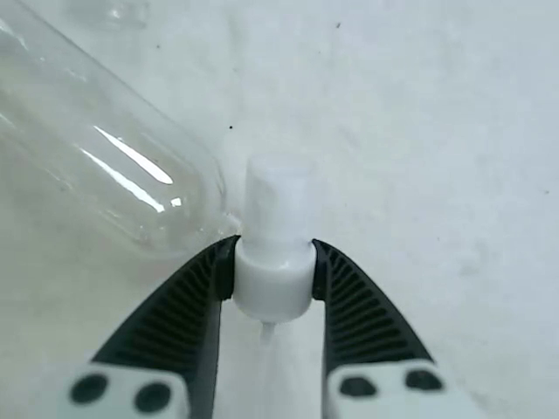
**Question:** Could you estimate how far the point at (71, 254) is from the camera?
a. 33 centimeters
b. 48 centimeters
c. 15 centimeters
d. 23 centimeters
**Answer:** c.

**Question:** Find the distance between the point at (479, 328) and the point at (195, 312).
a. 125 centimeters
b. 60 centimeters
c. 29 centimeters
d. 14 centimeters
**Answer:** d.

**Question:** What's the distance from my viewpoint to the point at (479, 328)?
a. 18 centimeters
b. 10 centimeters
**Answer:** a.

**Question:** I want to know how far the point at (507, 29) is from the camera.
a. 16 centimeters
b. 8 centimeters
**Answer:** a.

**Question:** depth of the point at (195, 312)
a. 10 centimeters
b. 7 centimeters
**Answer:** a.

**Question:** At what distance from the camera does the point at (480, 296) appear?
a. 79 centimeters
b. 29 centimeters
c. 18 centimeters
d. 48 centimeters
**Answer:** c.

